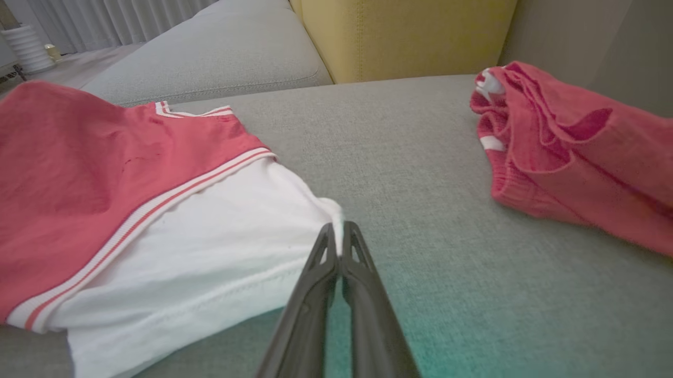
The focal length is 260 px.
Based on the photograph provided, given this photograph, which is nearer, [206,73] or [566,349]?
[566,349]

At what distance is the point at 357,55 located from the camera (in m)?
0.458

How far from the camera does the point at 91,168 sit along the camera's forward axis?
0.546 ft

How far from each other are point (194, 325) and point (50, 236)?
0.108 metres

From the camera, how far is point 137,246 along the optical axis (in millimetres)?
127

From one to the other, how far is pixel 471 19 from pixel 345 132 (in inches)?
15.19

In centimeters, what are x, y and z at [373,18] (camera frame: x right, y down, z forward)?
(5.8, -30.7, 40.7)

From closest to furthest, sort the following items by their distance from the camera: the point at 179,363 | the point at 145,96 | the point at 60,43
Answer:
the point at 179,363
the point at 145,96
the point at 60,43

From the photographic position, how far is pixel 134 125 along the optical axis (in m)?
0.210

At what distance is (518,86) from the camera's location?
0.167 metres

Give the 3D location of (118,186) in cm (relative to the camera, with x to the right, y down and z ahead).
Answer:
(-14.2, -1.5, 16.4)

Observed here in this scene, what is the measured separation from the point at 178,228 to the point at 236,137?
0.095 m

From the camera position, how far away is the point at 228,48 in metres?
0.568

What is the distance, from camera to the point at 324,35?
627 millimetres

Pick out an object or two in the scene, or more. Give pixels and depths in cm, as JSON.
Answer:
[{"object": "yellow cushion", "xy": [404, 37], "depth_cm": 42.3}, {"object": "white cloth", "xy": [211, 247], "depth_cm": 12.3}]

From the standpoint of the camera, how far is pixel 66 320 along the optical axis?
0.341 ft

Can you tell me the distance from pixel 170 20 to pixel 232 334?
3826mm
